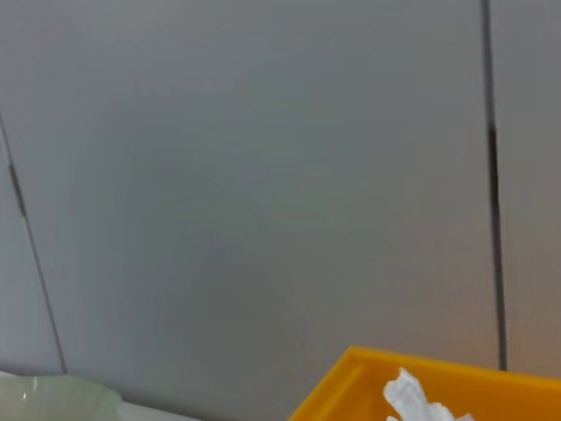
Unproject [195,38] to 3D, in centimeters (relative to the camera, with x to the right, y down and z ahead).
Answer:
(-5.7, -11.6, 42.5)

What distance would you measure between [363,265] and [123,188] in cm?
20.1

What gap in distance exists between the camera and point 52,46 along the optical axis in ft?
1.58

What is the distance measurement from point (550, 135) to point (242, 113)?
0.631 feet

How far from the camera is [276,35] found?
39.8 centimetres

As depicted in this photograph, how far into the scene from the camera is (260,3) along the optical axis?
0.40 metres

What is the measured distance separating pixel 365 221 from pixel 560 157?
122 mm

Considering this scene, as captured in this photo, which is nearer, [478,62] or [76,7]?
[478,62]

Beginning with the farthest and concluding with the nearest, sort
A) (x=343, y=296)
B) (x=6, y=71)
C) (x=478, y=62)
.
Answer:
(x=6, y=71) → (x=343, y=296) → (x=478, y=62)

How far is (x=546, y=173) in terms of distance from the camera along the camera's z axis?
354mm

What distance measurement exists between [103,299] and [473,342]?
12.25 inches

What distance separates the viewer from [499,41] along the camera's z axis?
13.49 inches

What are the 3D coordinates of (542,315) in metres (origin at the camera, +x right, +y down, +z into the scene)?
(0.157, 0.063, 0.381)

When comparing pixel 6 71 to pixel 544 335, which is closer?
pixel 544 335

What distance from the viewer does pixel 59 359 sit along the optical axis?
0.61 metres

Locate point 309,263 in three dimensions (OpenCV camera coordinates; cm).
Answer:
(2.0, 3.7, 44.2)

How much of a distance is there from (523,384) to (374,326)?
11.1 cm

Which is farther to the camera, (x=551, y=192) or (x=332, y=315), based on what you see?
(x=332, y=315)

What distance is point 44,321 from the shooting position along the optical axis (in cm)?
59.7

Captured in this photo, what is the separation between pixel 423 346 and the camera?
1.388ft

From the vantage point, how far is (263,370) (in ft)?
1.62

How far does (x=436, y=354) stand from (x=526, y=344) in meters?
0.06

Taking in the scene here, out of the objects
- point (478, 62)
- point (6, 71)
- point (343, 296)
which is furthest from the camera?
point (6, 71)
